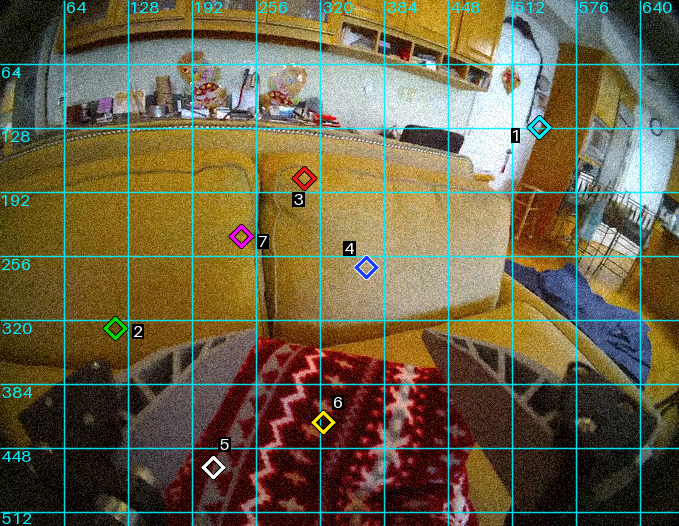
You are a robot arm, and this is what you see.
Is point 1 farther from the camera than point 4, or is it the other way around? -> Point 1.
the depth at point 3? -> 431 mm.
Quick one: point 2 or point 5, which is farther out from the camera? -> Point 2.
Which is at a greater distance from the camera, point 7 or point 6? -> Point 7.
